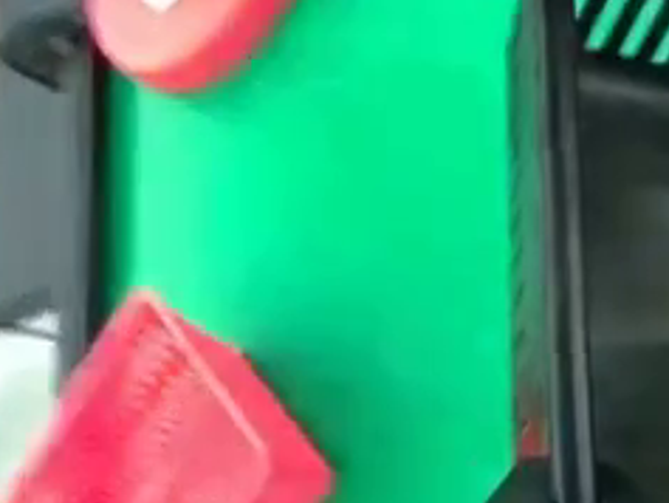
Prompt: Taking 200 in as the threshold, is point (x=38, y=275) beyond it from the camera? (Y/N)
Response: N.

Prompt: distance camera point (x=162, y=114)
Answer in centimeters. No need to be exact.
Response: 54

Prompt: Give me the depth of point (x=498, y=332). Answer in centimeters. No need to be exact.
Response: 35

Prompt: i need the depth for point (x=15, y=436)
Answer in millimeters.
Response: 2147

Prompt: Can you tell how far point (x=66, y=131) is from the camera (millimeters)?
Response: 568

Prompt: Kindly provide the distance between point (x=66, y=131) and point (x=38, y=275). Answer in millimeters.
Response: 1732

